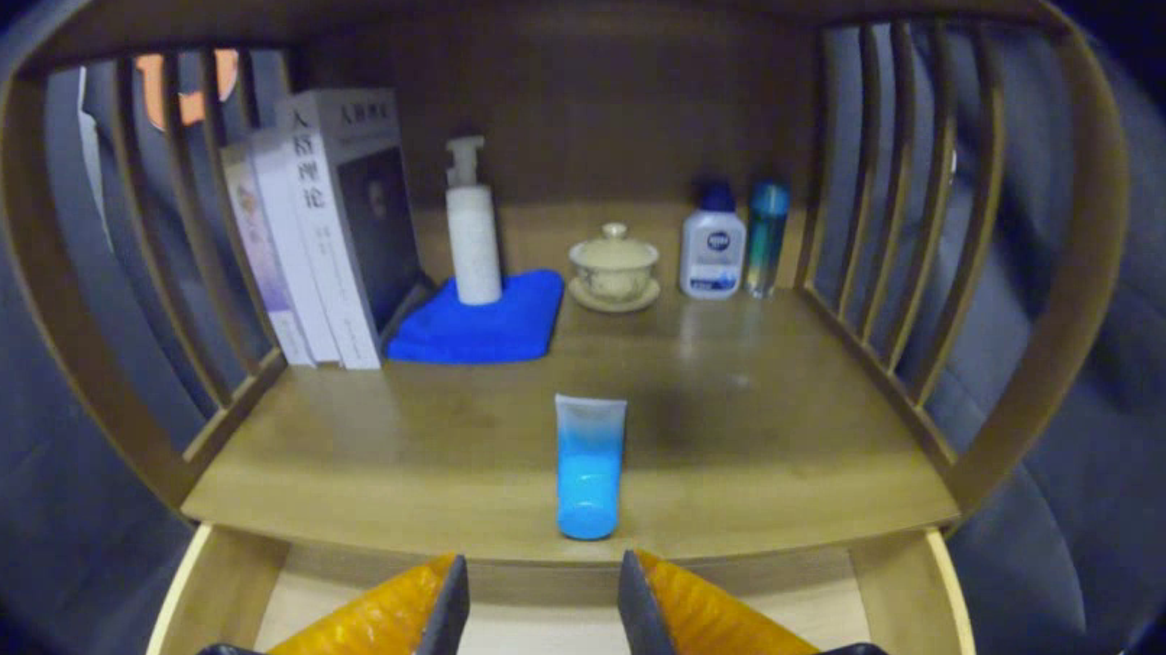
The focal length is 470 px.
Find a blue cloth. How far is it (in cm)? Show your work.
Position in the image: (454, 331)
Edges: (399, 331), (555, 312)
Apparent size = sqrt((555 - 399)**2 + (331 - 312)**2) = 157 px
True size ~ 14.1 cm
Depth = focal length * true size / apparent size = 470 * 14.1 / 157 = 42.2 cm
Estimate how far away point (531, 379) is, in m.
0.354
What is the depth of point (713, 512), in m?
0.234
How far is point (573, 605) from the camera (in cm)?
30.5
